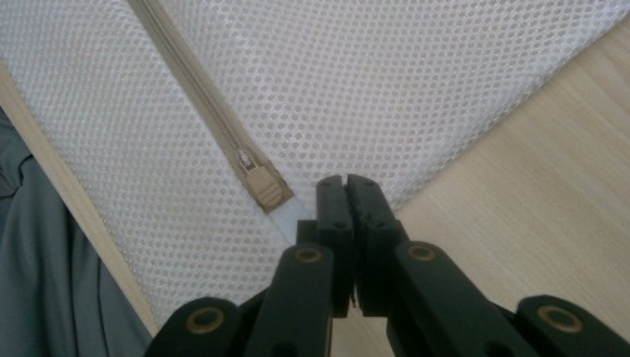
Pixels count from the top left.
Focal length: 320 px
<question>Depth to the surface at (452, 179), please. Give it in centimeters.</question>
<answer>approximately 15.5 cm</answer>
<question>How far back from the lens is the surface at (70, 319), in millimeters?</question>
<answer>approximately 212 mm</answer>
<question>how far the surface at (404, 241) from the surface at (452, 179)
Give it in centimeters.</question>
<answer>approximately 9.4 cm</answer>
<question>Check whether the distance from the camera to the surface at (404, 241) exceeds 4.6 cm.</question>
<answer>yes</answer>
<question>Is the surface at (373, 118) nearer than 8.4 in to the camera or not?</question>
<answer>yes</answer>
